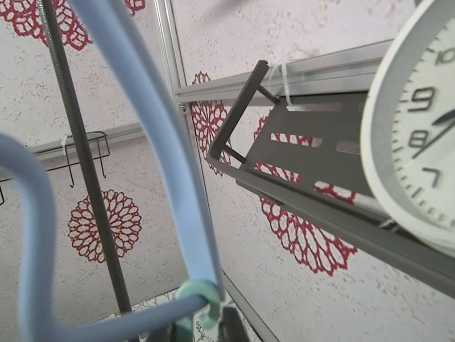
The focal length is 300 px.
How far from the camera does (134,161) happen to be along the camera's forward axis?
0.717m

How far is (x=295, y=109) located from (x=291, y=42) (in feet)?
0.273

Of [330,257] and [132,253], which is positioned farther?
[132,253]

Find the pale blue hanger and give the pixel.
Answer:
(138, 87)

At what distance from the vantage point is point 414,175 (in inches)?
4.88

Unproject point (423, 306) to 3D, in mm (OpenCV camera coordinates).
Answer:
(169, 110, 288)

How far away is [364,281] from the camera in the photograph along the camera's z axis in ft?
1.126

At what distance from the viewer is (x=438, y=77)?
126 mm

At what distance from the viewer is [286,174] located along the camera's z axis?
0.925 feet

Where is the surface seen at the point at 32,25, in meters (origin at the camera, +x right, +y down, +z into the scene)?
(-0.414, -0.286, 0.577)

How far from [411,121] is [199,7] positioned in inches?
19.44

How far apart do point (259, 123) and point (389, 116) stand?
31.3 cm

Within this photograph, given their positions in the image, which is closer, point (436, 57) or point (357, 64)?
point (436, 57)

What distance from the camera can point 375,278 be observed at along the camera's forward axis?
32.9 centimetres

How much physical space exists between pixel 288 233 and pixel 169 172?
1.298 ft

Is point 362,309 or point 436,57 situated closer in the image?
point 436,57

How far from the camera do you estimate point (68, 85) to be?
334 millimetres

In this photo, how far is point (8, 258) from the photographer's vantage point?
0.636 metres
